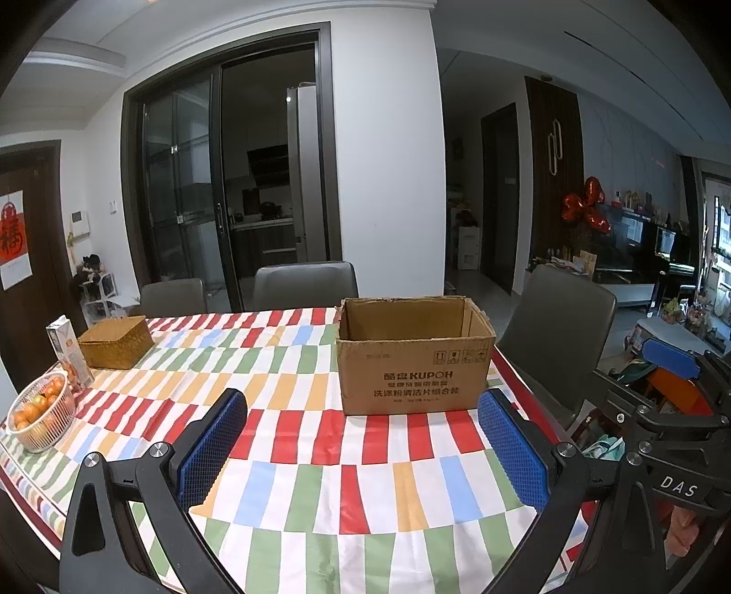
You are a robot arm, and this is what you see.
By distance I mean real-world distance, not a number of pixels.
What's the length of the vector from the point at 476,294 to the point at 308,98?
2.44 m.
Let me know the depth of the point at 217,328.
0.77 m.
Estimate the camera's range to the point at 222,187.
1.46 m.
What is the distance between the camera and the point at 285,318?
0.81 m.
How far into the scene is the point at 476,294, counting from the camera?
2.84 m.
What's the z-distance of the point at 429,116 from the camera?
1.24 m.
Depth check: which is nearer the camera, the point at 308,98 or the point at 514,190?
The point at 308,98.
